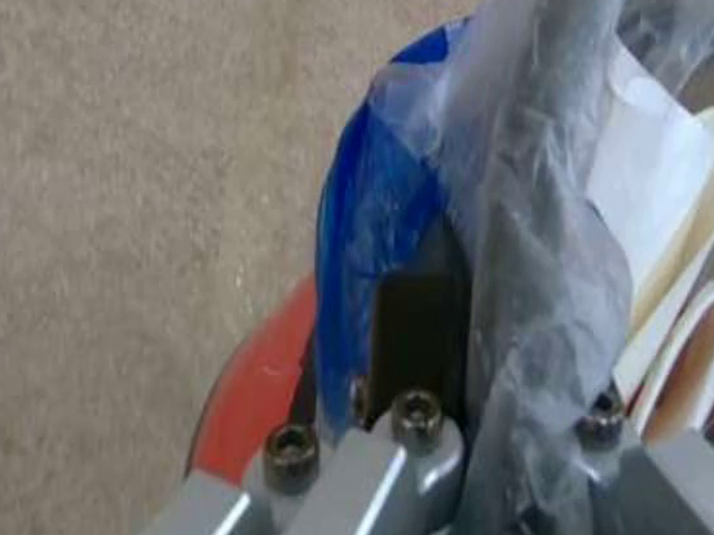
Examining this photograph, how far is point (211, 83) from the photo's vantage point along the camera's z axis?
1.769 feet

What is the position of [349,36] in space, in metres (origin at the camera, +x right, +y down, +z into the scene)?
(-0.006, -0.170, 0.622)

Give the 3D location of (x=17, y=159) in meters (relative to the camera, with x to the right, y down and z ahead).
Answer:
(-0.233, -0.056, 0.455)

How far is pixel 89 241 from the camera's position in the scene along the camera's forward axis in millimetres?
457

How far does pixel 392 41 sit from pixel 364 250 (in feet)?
1.732

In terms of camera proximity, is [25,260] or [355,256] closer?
[355,256]

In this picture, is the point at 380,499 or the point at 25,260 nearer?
the point at 380,499

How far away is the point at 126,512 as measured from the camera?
0.412 m

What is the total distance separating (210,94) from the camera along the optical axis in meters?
0.536

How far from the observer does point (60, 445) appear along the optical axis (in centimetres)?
40.8

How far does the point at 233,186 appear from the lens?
51.7 cm

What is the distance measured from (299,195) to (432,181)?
1.358 ft

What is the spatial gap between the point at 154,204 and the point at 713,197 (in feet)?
1.323

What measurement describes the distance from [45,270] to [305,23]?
28.9 centimetres

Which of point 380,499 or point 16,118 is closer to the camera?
point 380,499

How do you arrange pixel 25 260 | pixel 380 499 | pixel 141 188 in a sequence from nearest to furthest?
pixel 380 499
pixel 25 260
pixel 141 188

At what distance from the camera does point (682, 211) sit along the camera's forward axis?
157 millimetres

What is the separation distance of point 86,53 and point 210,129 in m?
0.100

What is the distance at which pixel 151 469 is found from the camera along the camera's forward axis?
1.398 feet

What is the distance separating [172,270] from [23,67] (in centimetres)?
15.5

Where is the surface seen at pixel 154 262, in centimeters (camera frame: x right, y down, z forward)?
(-14.5, -0.3, 47.0)

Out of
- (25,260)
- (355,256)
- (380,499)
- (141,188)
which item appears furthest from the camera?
(141,188)

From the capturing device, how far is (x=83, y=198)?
0.465m
